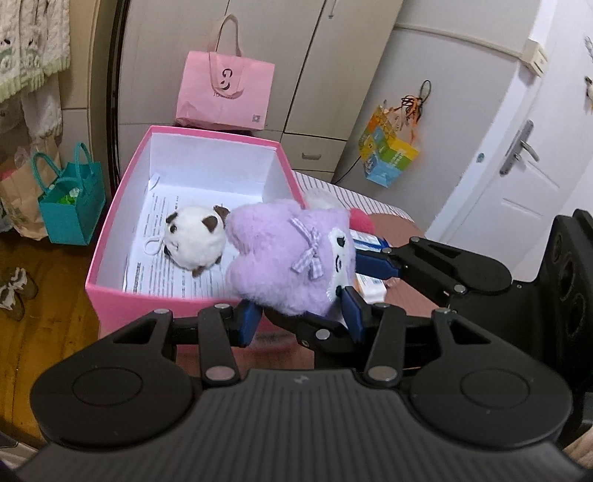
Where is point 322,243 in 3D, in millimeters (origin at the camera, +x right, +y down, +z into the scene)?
(13, 7, 147)

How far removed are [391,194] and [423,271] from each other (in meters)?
0.939

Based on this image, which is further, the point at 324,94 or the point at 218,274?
the point at 324,94

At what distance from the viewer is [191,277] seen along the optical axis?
314 millimetres

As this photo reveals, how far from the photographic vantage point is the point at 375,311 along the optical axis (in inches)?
4.53

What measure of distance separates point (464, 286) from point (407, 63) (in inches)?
44.40

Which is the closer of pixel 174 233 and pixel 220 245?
pixel 174 233

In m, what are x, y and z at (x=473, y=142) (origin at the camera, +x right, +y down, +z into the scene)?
(0.527, -0.262, 0.689)

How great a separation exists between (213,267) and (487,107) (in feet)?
2.744

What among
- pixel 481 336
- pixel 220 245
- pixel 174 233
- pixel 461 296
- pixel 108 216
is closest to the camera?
pixel 481 336

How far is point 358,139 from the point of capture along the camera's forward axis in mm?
1294

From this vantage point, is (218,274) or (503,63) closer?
(218,274)

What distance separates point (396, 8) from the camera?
0.864 meters

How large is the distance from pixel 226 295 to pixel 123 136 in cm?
94.3

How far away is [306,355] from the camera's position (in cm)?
28.9

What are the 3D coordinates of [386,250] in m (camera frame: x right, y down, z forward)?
(0.062, 0.015, 0.191)

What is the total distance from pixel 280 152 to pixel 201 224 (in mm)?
178

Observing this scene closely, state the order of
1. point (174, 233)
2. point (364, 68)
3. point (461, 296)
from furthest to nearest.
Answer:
point (364, 68) > point (174, 233) > point (461, 296)

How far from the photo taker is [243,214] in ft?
0.425

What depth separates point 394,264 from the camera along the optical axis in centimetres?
18.0

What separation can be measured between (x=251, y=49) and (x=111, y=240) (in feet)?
3.038

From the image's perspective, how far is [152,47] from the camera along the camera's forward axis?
27.78 inches

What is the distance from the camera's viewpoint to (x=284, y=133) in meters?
1.169
